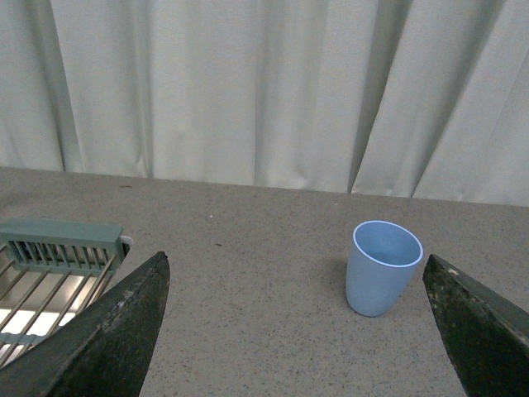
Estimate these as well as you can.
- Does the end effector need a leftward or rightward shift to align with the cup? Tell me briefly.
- For alignment with the cup, the direction of travel is right.
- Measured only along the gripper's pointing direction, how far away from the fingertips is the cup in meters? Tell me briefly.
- Along the tool axis, the cup sits beyond the tool tip by 0.192 m.
